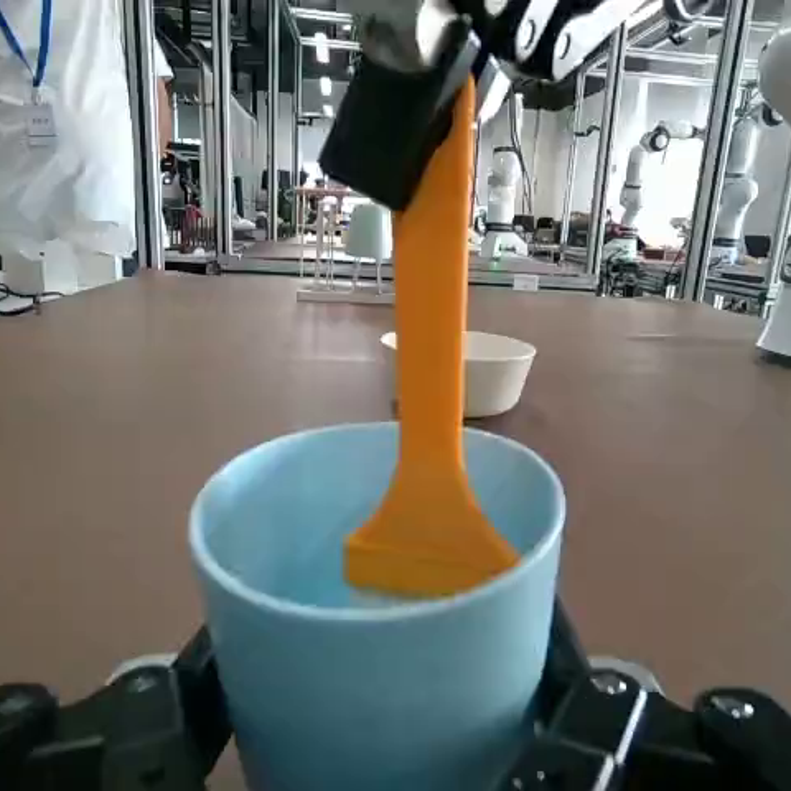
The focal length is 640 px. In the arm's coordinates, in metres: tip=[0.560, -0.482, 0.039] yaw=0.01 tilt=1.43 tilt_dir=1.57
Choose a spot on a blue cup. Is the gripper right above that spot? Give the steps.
Blue cup: pixel (379, 618)
Going straight down, the gripper lands at: (392, 756)
Error right in the picture ≈ 0.000 m
Error up in the picture ≈ -0.059 m (measured in the arm's xy plane; from this camera angle, the point appears above the landing spot)
Picture right, in the arm's axes = (cos(yaw), sin(yaw)) = (cos(0.01), sin(0.01)) = (1.000, 0.010)
Picture up, in the arm's axes = (-sin(yaw), cos(yaw)) = (-0.010, 1.000)
Move = error right × picture right + error up × picture up = 0.000 × (1.000, 0.010) + (-0.059) × (-0.010, 1.000) = (0.001, -0.059) m
Goal = tip + move = (0.560, -0.482) + (0.001, -0.059) = (0.561, -0.541) m
Distance to move = √(0.001² + (-0.059)²) = 0.059 m
Lined up (within 0.02 m)? 0.059 ≥ 0.02, so no
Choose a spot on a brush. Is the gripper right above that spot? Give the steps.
Brush: pixel (429, 388)
Going straight down, the gripper lands at: (392, 756)
Error right in the picture ≈ 0.006 m
Error up in the picture ≈ -0.010 m (measured in the arm's xy plane; from this camera angle, the point appears above the landing spot)
Picture right, in the arm's axes = (cos(yaw), sin(yaw)) = (cos(0.01), sin(0.01)) = (1.000, 0.010)
Picture up, in the arm's axes = (-sin(yaw), cos(yaw)) = (-0.010, 1.000)
Move = error right × picture right + error up × picture up = 0.006 × (1.000, 0.010) + (-0.010) × (-0.010, 1.000) = (0.006, -0.010) m
Goal = tip + move = (0.560, -0.482) + (0.006, -0.010) = (0.566, -0.492) m
Distance to move = √(0.006² + (-0.010)²) = 0.012 m
Lined up (within 0.02 m)? 0.012 < 0.02, so yes
